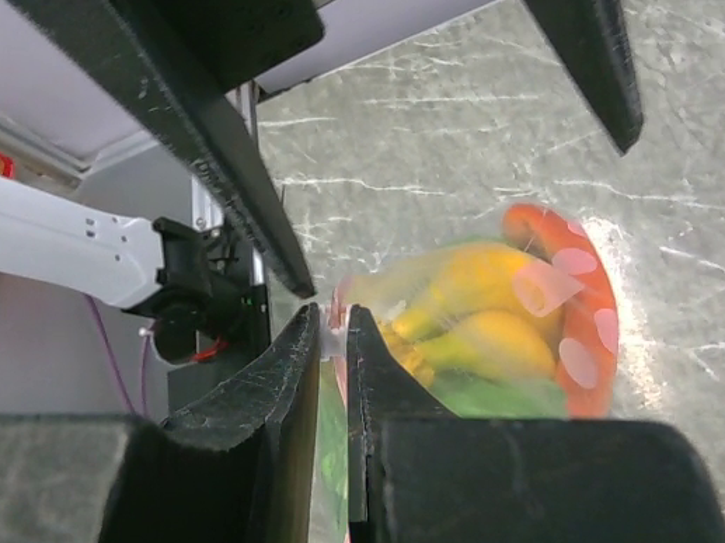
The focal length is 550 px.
Which is the more distant of the spot at pixel 119,73 and the spot at pixel 114,341?
=> The spot at pixel 114,341.
The spot at pixel 159,181 or the spot at pixel 579,27: which one is nearer the camera?
=> The spot at pixel 579,27.
How far do you reckon the spot at pixel 159,181 is from the spot at pixel 119,73?
=> 62.4 cm.
Range to the spot at pixel 696,124?
=> 46.6 cm.
How much distance lies between the spot at pixel 9,386 and the spot at pixel 114,341, point to point?
=> 18.0 cm.
how far between the spot at pixel 696,124 and the spot at pixel 24,28
=> 66.5 cm.
What's the z-distance of the spot at pixel 9,386 from the camera?
=> 70.2 cm.
